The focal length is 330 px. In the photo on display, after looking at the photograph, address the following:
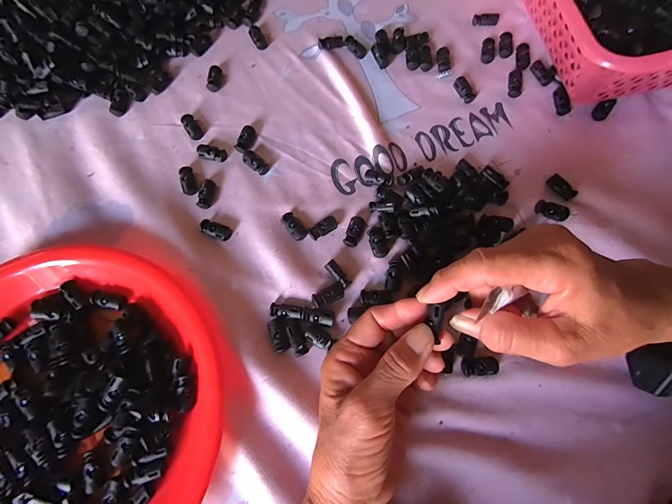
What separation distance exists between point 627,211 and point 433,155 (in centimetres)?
18.5

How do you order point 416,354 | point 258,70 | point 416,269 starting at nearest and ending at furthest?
point 416,354, point 416,269, point 258,70

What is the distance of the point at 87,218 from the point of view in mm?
310

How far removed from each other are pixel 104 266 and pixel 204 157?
0.437 ft

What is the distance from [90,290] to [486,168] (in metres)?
0.374

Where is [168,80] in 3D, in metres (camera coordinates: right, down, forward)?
(-0.181, -0.185, 0.359)

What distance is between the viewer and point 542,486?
0.242 metres

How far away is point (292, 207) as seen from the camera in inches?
12.47

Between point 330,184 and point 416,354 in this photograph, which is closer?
point 416,354

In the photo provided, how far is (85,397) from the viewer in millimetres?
249

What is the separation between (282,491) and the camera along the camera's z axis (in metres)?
0.246

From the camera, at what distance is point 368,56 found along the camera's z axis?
368 millimetres

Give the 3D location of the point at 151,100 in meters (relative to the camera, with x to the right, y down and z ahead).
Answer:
(-0.197, -0.162, 0.355)

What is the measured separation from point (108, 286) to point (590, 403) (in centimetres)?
41.2

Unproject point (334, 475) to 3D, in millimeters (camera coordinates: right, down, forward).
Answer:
(-1, 125, 187)

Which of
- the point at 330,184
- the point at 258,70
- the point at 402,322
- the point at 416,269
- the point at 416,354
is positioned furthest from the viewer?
the point at 258,70

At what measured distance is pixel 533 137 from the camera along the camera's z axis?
1.096ft

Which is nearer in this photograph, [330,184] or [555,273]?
[555,273]

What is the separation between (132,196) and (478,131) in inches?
13.71

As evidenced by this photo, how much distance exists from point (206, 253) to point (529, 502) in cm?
32.0

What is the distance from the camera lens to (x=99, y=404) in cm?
24.7

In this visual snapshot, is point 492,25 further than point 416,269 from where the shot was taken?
Yes

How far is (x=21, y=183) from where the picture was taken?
1.055ft
